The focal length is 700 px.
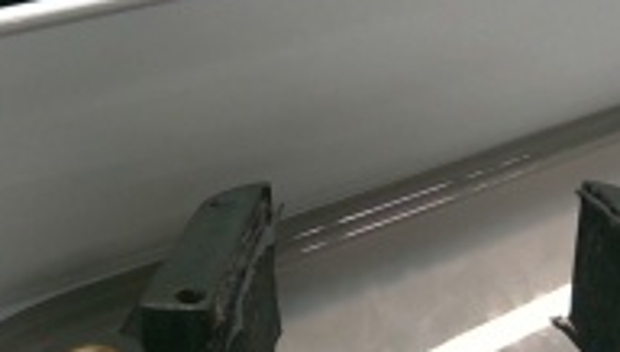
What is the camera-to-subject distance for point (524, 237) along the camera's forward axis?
0.549 ft

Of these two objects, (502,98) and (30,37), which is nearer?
(30,37)

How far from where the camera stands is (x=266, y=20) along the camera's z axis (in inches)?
4.36

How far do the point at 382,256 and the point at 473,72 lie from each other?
0.047 metres

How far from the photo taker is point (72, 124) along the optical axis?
11.2 cm

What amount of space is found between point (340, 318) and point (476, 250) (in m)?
0.038

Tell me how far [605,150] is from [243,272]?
5.44 inches

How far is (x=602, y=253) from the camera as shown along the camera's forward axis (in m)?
0.084

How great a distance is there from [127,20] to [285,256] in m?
0.074

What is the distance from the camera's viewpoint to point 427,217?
169 millimetres

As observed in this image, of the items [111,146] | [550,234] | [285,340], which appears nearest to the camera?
[111,146]

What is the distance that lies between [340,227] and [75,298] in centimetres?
6.0

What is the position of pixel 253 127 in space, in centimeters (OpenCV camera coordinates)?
(-1.0, -0.9, 13.1)

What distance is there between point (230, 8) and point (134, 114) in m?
0.025

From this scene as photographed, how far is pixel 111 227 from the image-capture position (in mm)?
138

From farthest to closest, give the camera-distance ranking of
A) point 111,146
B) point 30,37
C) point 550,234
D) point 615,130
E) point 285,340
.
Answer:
point 615,130 → point 550,234 → point 285,340 → point 111,146 → point 30,37

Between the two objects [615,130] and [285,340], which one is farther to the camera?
[615,130]

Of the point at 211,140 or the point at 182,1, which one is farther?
the point at 211,140

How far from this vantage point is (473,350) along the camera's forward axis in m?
0.148

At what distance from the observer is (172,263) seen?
0.080 m

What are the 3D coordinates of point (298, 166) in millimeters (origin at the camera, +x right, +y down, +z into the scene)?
(-2, -2, 148)

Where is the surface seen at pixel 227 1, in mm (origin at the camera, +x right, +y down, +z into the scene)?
(-12, -26, 104)

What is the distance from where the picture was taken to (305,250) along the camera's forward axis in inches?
6.32
